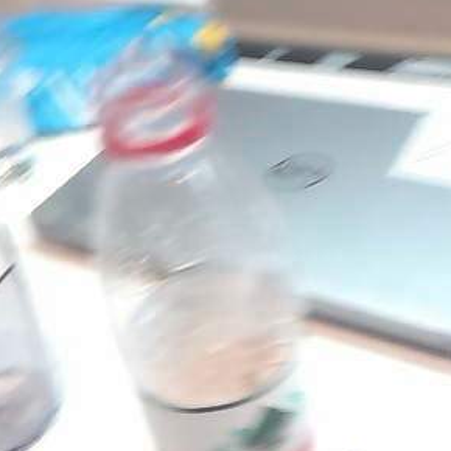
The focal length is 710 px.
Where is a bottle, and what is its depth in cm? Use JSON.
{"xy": [202, 304], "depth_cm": 20.7}
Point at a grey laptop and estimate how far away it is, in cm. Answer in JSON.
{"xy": [417, 262], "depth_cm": 40.6}
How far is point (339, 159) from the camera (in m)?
0.50
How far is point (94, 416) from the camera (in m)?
0.37
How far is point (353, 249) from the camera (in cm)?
42.1
